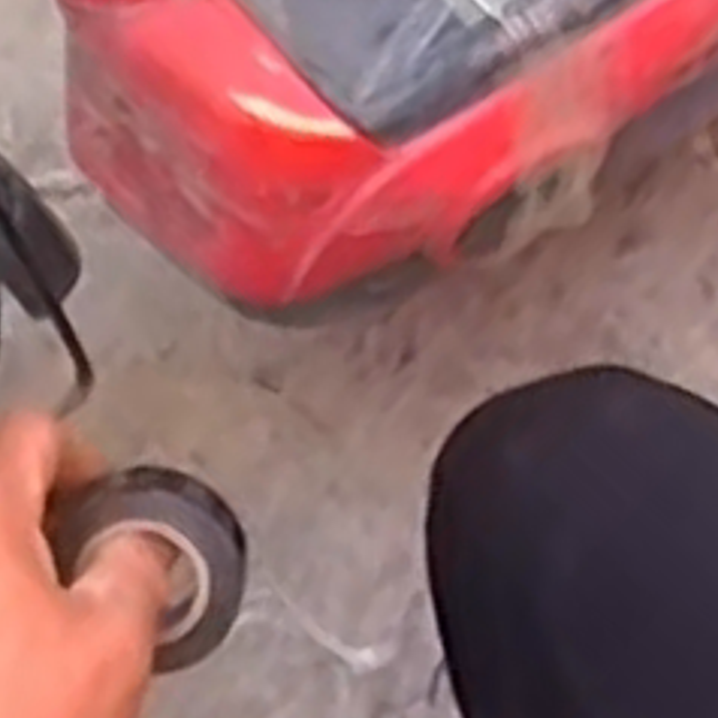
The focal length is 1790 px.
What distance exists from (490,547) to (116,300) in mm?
527

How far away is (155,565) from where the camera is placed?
0.493m

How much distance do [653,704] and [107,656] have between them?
256 mm

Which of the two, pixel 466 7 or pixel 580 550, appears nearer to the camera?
pixel 580 550

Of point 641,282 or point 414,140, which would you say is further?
point 641,282

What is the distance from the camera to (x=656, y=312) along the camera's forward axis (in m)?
1.139

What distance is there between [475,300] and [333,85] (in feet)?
1.358

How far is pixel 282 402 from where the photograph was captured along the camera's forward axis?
1.106 metres

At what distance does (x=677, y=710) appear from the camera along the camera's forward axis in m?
0.639

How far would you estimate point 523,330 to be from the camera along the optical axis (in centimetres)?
115.8

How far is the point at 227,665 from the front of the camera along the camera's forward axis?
1006 millimetres

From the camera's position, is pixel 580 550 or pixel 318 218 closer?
pixel 580 550

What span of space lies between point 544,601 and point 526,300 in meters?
0.519

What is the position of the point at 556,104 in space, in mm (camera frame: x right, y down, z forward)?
(88, -113, 792)

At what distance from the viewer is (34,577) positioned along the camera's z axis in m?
0.454

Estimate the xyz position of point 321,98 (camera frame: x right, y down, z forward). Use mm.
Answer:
(-16, -110, 747)

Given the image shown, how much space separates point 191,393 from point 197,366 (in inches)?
0.69

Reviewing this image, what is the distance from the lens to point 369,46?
29.96 inches

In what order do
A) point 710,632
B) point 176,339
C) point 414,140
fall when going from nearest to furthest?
point 710,632 < point 414,140 < point 176,339

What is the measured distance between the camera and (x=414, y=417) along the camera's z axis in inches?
42.72

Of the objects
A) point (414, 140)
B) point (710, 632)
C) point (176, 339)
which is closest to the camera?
point (710, 632)

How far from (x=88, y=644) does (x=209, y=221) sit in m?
0.376

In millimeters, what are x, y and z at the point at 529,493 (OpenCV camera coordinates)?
(64, 51, 684)
